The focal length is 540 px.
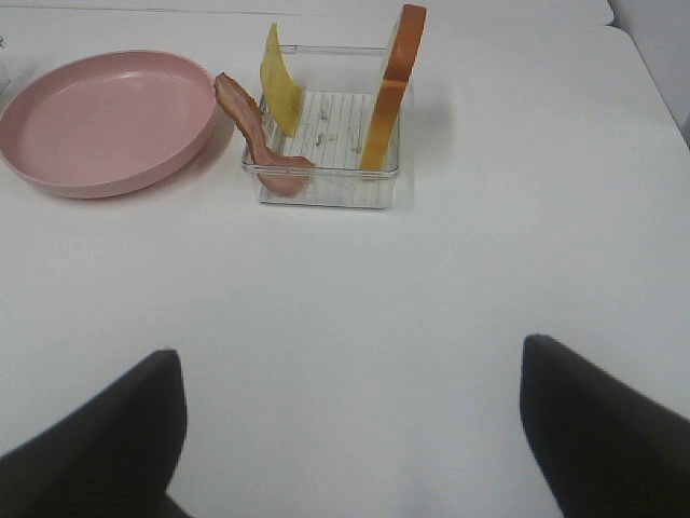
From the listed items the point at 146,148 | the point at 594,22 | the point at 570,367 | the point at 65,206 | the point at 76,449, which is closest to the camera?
the point at 76,449

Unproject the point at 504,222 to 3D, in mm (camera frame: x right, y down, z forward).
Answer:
(137, -14, 465)

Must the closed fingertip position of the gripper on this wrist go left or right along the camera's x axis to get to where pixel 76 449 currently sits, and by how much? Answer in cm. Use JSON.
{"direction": "left", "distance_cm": 3.9}

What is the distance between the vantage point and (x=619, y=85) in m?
0.59

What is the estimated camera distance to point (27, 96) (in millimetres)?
546

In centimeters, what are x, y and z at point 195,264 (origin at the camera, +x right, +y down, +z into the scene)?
(-12.2, 2.1, 44.0)

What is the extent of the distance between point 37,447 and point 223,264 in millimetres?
365

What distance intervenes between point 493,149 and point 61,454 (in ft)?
1.64

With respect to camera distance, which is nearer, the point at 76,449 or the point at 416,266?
the point at 76,449

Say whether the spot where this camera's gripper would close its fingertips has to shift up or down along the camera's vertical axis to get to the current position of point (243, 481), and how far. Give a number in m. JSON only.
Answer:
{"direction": "down", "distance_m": 0.117}

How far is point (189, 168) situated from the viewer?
20.25 inches

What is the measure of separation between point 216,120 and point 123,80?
0.12m

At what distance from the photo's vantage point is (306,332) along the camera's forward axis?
39.8 cm

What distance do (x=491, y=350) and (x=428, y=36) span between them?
42.6 cm

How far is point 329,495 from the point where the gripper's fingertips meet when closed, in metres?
0.24

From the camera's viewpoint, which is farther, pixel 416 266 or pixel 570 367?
pixel 416 266

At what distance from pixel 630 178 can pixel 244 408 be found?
39.3cm

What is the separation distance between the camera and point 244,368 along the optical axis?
380 mm

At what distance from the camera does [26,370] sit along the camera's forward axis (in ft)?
1.25

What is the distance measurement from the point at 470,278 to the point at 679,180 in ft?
0.76

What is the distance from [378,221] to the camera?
467mm

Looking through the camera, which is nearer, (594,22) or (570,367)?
(570,367)

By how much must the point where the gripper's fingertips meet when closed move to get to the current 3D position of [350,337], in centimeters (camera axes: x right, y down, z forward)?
(0.4, 4.1, 27.4)

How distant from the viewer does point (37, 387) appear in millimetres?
373

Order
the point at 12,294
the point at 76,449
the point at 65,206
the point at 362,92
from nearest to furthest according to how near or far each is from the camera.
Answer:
the point at 76,449 < the point at 12,294 < the point at 65,206 < the point at 362,92

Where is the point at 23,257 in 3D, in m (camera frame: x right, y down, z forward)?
(-0.264, 0.015, 0.447)

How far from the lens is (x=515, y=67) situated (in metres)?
0.61
